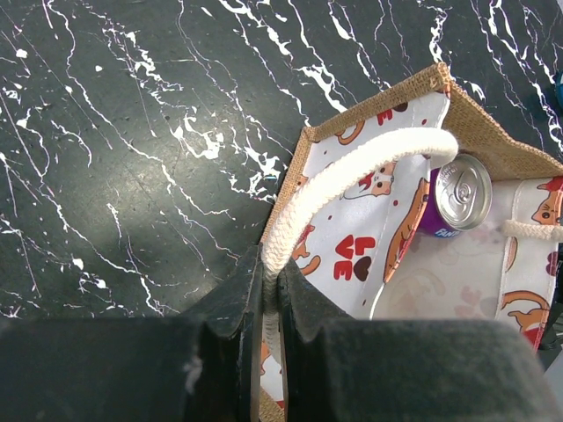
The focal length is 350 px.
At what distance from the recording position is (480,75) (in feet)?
1.350

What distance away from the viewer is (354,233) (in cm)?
21.0

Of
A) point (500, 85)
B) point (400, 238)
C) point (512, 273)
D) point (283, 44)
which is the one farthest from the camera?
point (500, 85)

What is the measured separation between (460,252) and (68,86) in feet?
1.052

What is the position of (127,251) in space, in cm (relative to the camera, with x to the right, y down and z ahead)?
(-11.3, 2.9, 26.3)

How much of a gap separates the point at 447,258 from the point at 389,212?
11.7 cm

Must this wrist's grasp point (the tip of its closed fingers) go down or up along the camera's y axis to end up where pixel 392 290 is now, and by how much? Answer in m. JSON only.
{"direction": "down", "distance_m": 0.052}

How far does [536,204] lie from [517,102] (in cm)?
28.7

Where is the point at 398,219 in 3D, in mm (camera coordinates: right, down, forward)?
(66, 3, 184)

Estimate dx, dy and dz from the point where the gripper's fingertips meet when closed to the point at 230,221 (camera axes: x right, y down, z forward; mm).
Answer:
(-36, -11, 144)

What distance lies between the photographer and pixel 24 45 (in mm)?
240

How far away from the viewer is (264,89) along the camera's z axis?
0.307 m

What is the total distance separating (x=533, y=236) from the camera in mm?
222

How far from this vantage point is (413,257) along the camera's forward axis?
0.997ft

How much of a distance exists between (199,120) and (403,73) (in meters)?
0.228

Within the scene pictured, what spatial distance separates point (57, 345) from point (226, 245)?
261mm

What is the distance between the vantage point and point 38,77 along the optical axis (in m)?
0.243

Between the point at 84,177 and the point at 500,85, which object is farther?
the point at 500,85

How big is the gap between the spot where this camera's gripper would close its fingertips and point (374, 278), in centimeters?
6.8

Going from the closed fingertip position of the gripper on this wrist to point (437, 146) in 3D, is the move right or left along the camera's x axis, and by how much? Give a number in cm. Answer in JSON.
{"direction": "right", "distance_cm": 6.3}

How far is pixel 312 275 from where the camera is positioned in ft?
0.749

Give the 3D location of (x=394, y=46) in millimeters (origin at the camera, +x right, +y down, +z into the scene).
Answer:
(127, -177, 363)

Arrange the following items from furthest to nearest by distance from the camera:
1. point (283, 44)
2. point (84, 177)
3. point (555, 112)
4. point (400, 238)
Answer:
1. point (555, 112)
2. point (283, 44)
3. point (84, 177)
4. point (400, 238)

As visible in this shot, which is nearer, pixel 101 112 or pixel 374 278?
pixel 374 278

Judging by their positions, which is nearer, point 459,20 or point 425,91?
point 425,91

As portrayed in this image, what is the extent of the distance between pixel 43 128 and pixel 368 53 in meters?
0.300

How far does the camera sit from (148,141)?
0.270 m
